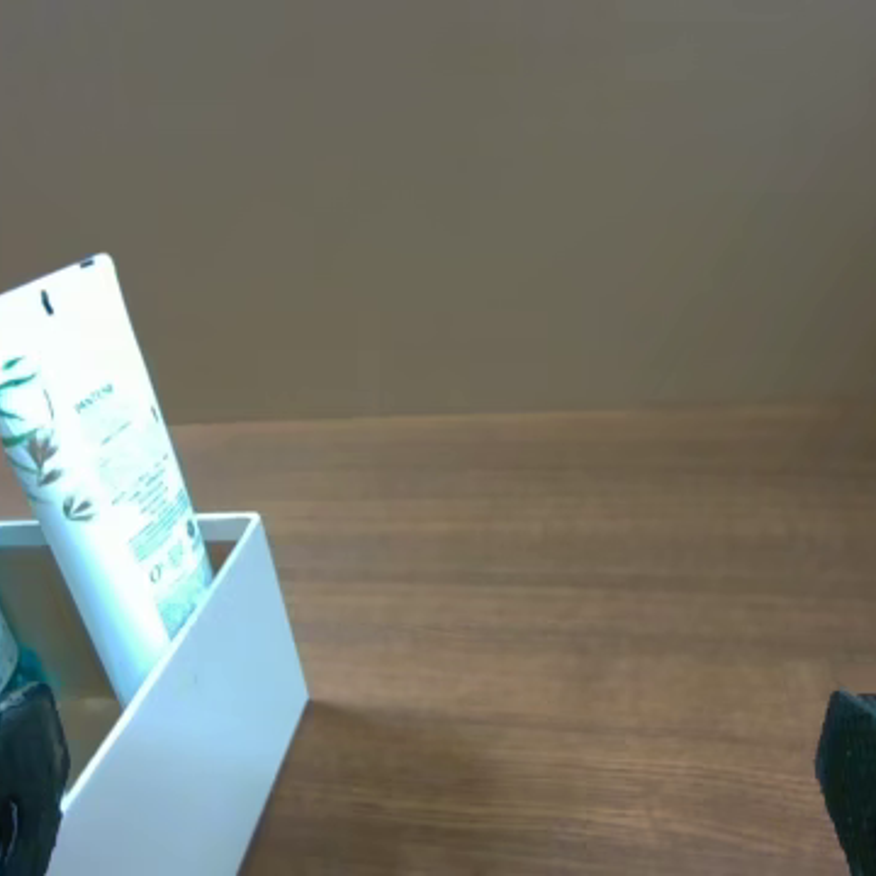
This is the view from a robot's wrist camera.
How far do I shift left or right to line up with the white squeeze tube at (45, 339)?
A: right 0.133 metres
B: left 0.133 metres
B: left 0.133 metres
With 0.2 metres more along my pointing direction, would I still be short of the white squeeze tube?
A: Yes
B: No
B: No
